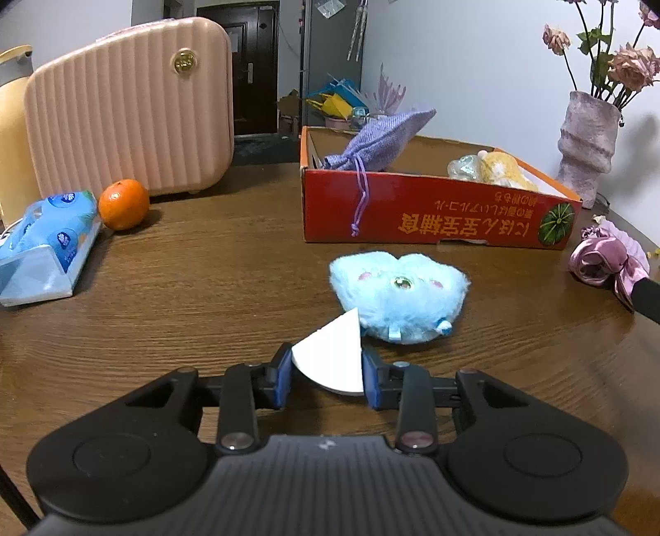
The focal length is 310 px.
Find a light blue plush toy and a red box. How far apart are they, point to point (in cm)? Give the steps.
Light blue plush toy: pixel (398, 297), depth ~ 16.8 cm
Red box: pixel (433, 215), depth ~ 27.0 cm
Offset in the image plane ~ 8.9 cm
Depth offset = 27.0 - 16.8 = 10.2 cm
Straight-line distance = sqrt(offset in the image plane**2 + depth offset**2) = sqrt(8.9**2 + 10.2**2) = 13.5 cm
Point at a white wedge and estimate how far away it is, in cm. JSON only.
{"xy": [334, 355], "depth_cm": 13.9}
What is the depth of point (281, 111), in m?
3.87
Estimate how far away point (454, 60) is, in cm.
113.5
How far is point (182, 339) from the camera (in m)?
0.18
